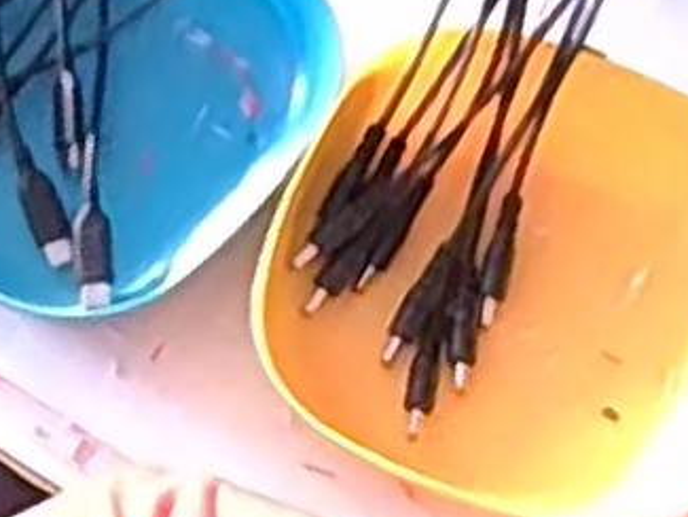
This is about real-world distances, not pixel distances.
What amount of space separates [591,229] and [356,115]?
7.6 cm

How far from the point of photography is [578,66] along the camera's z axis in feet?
1.589

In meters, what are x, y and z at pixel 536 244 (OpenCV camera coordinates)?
(0.055, -0.004, 0.476)

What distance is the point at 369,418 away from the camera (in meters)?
0.455

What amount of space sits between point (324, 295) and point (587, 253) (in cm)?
7.8

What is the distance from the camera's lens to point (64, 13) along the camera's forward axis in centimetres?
48.7

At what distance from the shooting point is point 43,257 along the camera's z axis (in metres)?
0.465

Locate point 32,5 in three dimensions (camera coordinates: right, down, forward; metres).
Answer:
(-0.094, -0.076, 0.491)

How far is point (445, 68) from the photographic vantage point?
18.84 inches

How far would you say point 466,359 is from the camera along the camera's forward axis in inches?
18.18

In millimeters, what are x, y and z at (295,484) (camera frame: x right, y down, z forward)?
(-14, 63, 450)

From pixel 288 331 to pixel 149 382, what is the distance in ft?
0.139

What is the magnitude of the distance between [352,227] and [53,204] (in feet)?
0.285

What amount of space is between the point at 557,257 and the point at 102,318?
132mm

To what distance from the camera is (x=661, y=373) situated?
1.532 feet

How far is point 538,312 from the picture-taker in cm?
47.0

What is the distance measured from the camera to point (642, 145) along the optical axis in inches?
19.02
